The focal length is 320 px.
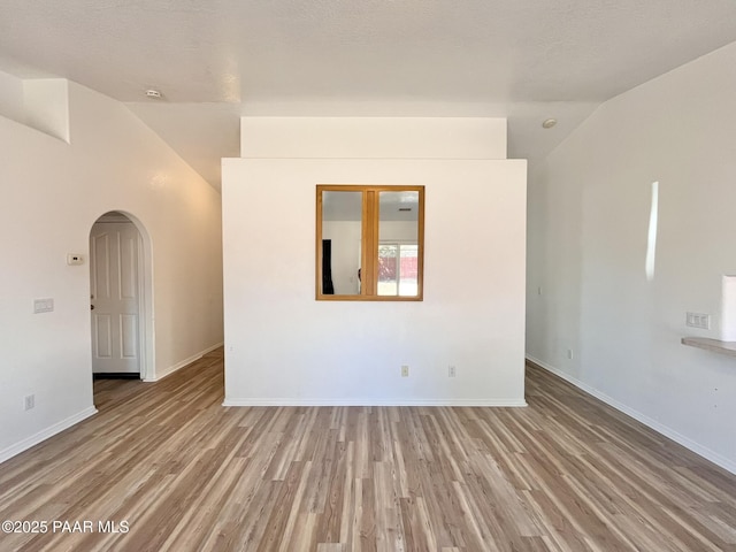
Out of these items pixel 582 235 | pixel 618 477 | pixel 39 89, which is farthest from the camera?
pixel 582 235

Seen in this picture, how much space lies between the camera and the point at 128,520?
1.77 metres

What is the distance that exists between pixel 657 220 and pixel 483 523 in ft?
9.30

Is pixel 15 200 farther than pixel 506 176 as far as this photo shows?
No

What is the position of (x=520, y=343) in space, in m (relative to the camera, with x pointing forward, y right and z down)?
(3.31, 1.58, 0.70)

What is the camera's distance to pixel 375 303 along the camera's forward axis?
10.8 ft

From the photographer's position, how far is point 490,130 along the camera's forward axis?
11.0ft

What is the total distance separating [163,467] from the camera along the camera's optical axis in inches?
88.1

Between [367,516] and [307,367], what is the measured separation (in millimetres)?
1688

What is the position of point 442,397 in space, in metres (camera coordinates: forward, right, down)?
(3.31, 0.77, 1.26)

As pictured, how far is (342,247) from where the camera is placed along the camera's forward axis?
3297 mm

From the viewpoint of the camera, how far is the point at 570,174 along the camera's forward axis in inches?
151

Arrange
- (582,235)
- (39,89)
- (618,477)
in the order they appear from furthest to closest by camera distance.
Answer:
(582,235), (39,89), (618,477)

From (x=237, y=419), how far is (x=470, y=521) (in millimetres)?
2157

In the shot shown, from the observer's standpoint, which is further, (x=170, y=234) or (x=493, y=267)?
(x=170, y=234)

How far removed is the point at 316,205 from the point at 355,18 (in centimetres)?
158

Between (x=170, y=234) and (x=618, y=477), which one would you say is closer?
(x=618, y=477)

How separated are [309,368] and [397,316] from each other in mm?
1053

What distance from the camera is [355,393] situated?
331 centimetres

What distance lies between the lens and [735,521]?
1.78 m

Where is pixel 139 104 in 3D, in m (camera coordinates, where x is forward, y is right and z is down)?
(3.31, -2.36, -1.78)

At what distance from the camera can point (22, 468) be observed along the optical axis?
2223mm

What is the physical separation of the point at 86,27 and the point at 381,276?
9.37 ft
